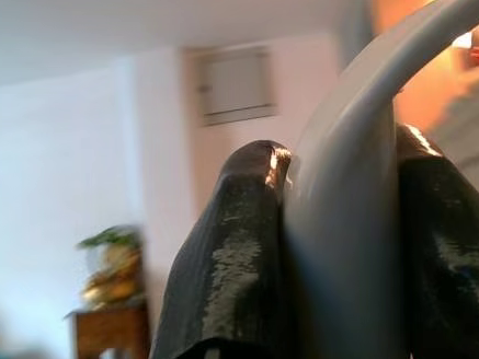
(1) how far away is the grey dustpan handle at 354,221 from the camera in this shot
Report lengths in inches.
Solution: 2.5 inches
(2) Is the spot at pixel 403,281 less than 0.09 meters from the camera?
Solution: Yep
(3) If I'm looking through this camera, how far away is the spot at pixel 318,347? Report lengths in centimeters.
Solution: 6.8 centimeters
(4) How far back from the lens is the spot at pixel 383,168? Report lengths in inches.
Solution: 2.5 inches
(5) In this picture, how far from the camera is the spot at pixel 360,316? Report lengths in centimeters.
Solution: 6.6 centimeters
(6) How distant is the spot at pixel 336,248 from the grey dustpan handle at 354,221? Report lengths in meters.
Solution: 0.005 meters
